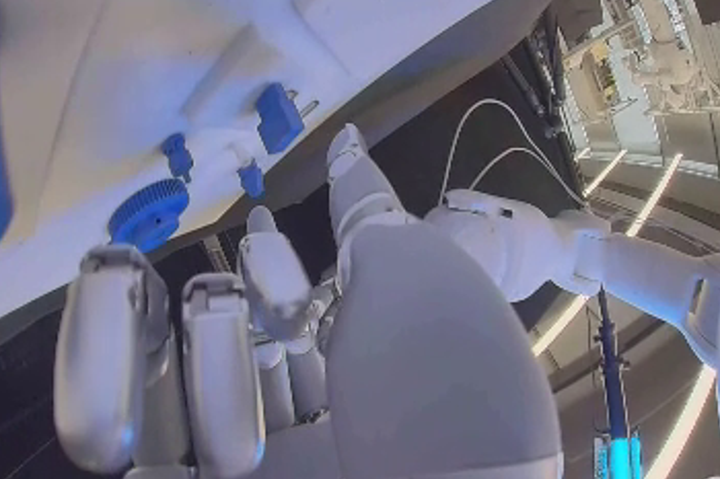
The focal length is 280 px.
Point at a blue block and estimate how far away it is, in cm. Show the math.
Position in the image: (280, 122)
Opposite edges: (257, 127), (294, 109)
Size in pixels = sqrt((294 - 257)^2 + (127 - 109)^2) = 41 px
Real size: about 2.2 cm
Distance = focal length * real size / size in pixels = 280 * 2.2 / 41 = 15.0 cm
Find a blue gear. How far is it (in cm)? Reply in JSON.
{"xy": [151, 214], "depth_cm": 15.5}
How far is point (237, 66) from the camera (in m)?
0.109
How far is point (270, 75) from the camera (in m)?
0.132
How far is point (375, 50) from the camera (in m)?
0.176
